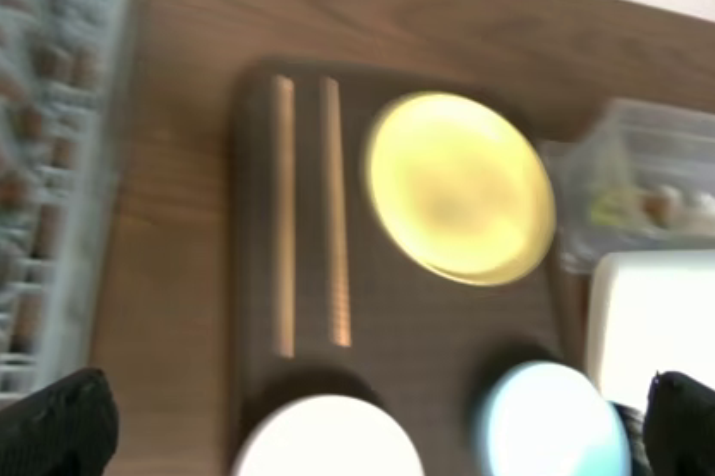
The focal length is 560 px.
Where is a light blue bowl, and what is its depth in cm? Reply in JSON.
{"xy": [552, 439], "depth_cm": 45.3}
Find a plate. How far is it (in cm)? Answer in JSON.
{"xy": [458, 176], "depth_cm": 52.3}
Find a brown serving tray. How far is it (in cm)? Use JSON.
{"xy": [442, 332], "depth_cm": 46.0}
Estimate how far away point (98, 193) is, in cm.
34.4
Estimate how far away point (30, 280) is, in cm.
36.3
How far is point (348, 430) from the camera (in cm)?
38.3
